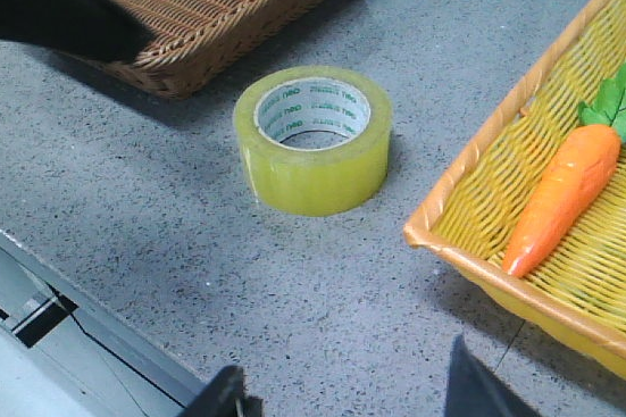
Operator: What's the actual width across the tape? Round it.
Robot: About 4 inches across.
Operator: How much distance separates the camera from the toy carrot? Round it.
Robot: 14 inches from the camera.
